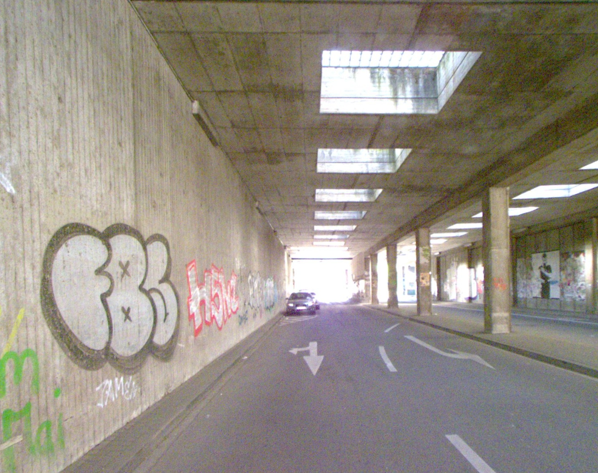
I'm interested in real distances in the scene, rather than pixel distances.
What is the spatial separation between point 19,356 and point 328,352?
7660 mm

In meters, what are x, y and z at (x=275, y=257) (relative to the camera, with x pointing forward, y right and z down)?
(21.90, -1.36, 1.29)

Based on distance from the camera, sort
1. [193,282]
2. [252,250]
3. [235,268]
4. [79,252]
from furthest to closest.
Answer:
1. [252,250]
2. [235,268]
3. [193,282]
4. [79,252]

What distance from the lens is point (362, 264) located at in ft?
123

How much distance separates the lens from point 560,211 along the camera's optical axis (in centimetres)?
1728

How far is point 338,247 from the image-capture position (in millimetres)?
31405

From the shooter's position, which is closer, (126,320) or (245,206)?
(126,320)

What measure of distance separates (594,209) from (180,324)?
19.2 metres

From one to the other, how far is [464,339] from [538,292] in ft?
48.3

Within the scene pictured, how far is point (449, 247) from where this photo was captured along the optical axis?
3354 cm

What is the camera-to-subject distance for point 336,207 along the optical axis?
15.4m

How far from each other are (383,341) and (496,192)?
525cm

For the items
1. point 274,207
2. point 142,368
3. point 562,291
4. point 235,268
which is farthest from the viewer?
point 562,291

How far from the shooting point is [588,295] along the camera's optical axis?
1726cm

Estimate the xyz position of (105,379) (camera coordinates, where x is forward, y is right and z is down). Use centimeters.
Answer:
(377, -198, 147)

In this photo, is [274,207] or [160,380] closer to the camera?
[160,380]

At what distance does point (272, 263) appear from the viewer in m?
20.6

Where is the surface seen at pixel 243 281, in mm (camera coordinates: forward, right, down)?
(11711, -1709, 1420)

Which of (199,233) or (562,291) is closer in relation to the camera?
(199,233)

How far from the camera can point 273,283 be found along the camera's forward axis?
2049 cm

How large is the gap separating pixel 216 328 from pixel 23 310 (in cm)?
559

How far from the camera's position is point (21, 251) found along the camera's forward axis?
9.49ft

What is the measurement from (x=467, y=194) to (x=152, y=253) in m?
10.1
